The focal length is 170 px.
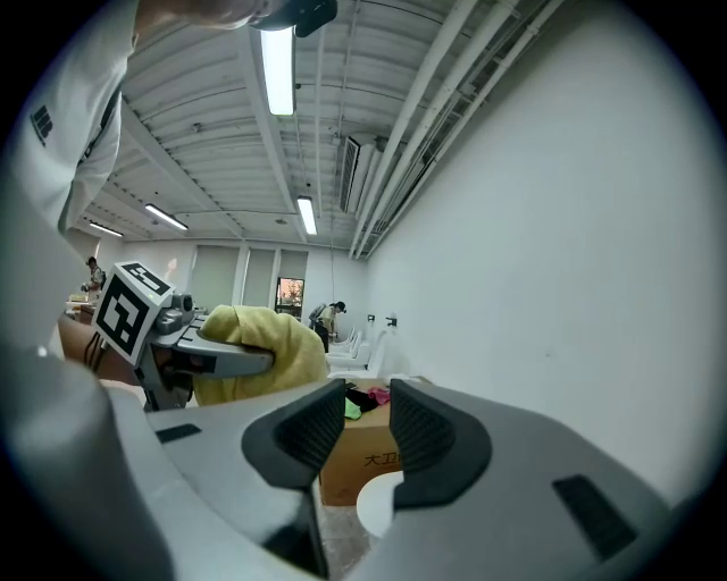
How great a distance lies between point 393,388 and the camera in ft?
0.33

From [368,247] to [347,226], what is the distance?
0.77m

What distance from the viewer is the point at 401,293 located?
81.38 inches

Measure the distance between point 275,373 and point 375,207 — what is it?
2399 millimetres

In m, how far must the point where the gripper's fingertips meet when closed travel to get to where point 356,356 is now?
2.77

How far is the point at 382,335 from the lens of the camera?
1973mm

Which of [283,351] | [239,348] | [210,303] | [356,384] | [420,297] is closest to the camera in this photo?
[239,348]

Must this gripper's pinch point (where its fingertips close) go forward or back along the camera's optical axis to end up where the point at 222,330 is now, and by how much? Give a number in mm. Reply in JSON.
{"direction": "forward", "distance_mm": 52}

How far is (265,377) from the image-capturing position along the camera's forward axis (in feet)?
0.55

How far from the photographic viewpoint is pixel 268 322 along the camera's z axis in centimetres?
17.7

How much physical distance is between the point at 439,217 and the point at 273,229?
3626 mm

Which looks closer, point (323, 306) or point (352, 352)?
point (352, 352)

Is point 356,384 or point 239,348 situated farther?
point 356,384

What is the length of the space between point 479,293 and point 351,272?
3503mm

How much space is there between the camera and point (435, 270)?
1.38 m

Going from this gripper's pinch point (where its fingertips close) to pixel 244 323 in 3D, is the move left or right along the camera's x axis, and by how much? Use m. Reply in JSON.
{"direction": "left", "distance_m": 0.123}

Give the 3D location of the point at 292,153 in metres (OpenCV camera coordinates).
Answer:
(-0.857, -1.672, 1.592)

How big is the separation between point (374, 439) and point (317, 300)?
359.1 cm

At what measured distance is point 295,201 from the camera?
243.0cm

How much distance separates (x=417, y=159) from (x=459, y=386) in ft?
6.35

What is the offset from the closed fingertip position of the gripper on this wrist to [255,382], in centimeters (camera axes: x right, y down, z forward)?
(-11.7, 4.6, 5.5)

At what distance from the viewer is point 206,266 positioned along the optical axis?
3.57 metres

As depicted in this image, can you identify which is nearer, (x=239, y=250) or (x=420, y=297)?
(x=420, y=297)

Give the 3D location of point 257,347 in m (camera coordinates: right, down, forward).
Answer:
(-0.120, 0.058, 0.168)

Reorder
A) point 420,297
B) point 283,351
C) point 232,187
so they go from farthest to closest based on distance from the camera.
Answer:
point 232,187
point 420,297
point 283,351

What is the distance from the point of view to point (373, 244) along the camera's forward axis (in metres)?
3.58

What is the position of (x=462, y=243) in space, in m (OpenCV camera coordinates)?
(0.675, -0.360, 1.067)
